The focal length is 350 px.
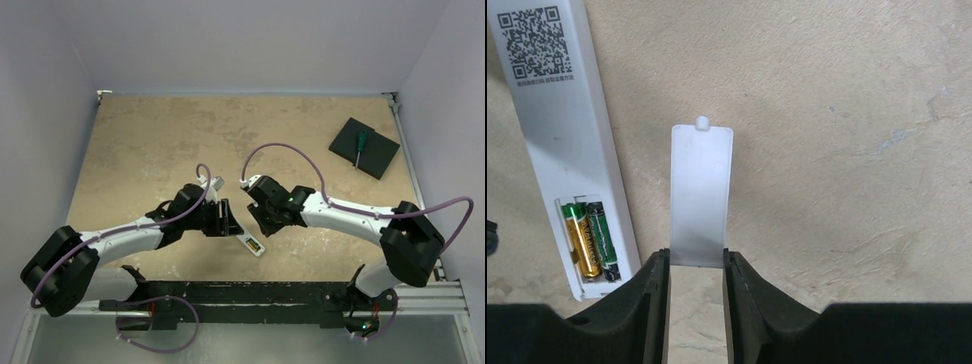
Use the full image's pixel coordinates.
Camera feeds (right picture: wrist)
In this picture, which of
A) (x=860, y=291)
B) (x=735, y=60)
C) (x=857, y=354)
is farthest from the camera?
(x=860, y=291)

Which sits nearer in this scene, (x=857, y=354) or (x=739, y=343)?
(x=857, y=354)

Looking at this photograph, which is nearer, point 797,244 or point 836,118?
point 836,118

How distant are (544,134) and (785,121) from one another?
0.371 feet

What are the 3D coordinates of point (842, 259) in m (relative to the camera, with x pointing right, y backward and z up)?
(0.064, -0.202, -0.044)

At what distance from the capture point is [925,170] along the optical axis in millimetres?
186

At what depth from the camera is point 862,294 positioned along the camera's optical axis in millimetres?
212

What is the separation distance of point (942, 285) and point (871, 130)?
109 mm

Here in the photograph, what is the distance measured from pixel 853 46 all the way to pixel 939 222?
10.8 cm

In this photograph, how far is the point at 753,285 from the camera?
9.9cm

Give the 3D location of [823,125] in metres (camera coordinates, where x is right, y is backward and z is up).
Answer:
(0.046, -0.175, 0.028)

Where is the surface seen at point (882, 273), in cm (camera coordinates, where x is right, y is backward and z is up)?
(8.9, -20.7, -5.4)

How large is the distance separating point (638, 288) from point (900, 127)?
0.15m

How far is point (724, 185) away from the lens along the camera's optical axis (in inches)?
5.47

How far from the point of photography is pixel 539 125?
0.482 feet

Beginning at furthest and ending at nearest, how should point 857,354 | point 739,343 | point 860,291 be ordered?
point 860,291 > point 739,343 > point 857,354

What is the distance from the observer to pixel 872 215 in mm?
193

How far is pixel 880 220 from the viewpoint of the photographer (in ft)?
0.64

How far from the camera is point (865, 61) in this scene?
166 mm

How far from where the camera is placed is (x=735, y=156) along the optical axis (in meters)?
0.18

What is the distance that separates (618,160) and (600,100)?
3.2 centimetres

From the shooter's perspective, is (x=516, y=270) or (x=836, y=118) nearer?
(x=836, y=118)

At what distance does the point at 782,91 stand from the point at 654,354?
129 millimetres
